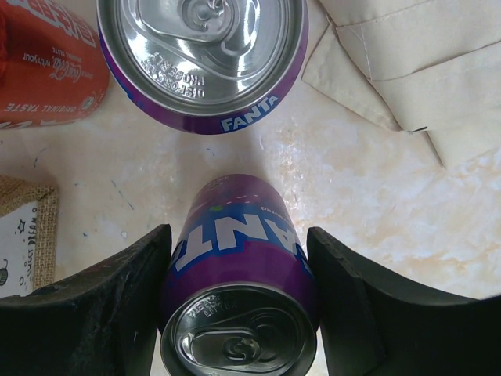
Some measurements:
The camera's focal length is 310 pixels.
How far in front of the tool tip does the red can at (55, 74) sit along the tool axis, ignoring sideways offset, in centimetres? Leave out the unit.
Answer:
3.2
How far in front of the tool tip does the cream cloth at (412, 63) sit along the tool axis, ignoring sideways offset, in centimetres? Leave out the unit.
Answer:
8.1
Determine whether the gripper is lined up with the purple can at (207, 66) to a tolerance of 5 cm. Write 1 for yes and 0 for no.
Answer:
0
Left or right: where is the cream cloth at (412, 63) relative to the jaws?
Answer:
right
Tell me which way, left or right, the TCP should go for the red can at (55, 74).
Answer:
left
